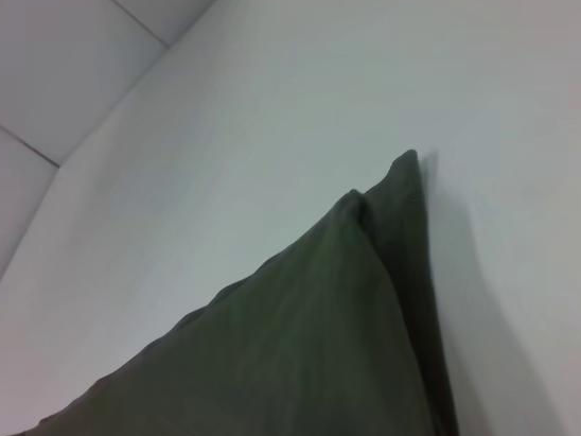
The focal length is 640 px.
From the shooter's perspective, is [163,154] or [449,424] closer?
[449,424]

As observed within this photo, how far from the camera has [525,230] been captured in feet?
0.910

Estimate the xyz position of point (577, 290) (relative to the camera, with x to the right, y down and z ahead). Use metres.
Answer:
(0.107, 0.027, 0.240)

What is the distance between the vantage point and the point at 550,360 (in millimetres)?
231

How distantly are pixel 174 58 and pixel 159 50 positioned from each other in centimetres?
9.0

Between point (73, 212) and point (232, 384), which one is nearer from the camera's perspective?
point (232, 384)

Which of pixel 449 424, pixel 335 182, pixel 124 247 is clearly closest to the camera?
pixel 449 424

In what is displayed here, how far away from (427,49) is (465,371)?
0.879 feet

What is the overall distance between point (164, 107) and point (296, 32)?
1.171 ft

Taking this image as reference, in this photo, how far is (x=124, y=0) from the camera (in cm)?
117.7

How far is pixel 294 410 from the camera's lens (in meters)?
0.317

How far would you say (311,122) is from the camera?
540 mm

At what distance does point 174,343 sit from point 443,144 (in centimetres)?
23.3

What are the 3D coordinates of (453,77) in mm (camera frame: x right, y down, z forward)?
(102, -88, 404)

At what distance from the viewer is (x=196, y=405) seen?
388 millimetres

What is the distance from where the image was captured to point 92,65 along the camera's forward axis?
126.4 cm

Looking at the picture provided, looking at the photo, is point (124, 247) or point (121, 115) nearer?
point (124, 247)

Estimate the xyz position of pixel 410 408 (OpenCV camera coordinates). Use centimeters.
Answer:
(5.0, 8.0, 26.8)

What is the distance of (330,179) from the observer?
448mm

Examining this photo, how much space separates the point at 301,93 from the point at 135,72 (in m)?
0.761

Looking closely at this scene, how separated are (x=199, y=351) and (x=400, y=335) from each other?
0.171 m

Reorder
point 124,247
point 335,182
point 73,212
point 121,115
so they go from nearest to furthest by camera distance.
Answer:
point 335,182 → point 124,247 → point 73,212 → point 121,115

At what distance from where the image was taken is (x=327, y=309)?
34.3 cm
